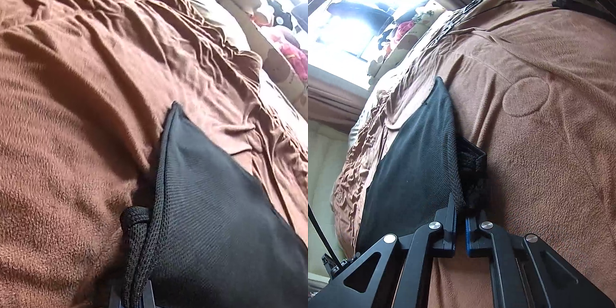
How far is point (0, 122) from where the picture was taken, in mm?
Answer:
152 mm.
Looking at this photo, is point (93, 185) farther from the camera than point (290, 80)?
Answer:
No.
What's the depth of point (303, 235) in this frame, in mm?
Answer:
481 mm.
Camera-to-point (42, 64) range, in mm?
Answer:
214 mm.
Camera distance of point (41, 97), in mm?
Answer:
191 mm.
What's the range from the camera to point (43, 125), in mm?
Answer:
176 mm.
